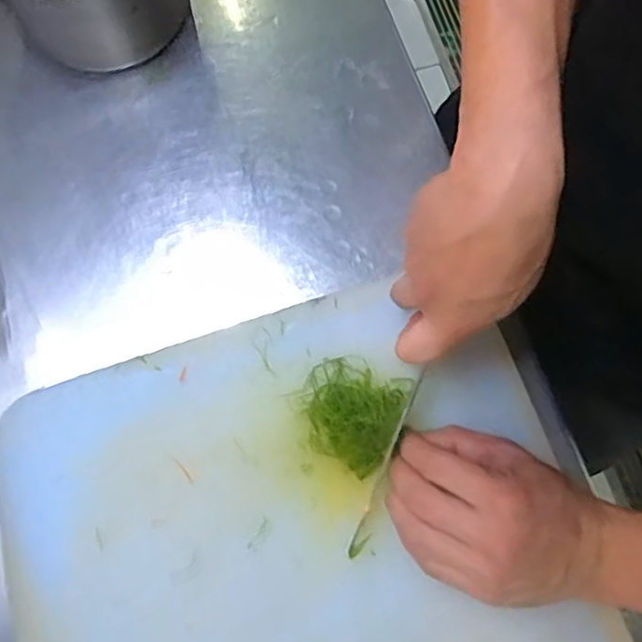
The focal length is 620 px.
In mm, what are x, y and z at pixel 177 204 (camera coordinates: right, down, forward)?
(-112, -93, 489)

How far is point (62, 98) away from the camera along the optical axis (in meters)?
0.513

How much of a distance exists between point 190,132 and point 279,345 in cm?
20.1

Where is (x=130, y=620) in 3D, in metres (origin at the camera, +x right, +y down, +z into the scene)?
(-0.113, 0.177, 0.400)

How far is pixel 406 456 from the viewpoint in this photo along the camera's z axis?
1.237 ft

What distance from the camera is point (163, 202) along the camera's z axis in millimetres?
490

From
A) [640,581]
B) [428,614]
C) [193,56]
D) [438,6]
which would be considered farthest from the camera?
[438,6]

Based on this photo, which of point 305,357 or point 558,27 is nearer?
point 558,27

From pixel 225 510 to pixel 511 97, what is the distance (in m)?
0.297

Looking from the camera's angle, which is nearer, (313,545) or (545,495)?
(545,495)

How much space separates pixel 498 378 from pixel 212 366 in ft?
0.629

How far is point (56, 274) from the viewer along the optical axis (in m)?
0.472

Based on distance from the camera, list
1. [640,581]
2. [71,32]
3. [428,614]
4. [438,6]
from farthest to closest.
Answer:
[438,6] → [71,32] → [428,614] → [640,581]

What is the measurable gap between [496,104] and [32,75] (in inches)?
16.14

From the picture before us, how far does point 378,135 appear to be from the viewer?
1.633ft

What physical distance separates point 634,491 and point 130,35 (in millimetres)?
748

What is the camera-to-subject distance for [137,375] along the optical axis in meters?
0.426

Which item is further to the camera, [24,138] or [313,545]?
[24,138]

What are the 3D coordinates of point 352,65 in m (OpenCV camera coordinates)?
(0.027, -0.219, 0.513)

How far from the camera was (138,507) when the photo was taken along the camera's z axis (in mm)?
410

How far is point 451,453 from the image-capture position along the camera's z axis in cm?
36.7

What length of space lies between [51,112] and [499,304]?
40.1 centimetres

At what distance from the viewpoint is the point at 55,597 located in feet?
1.340
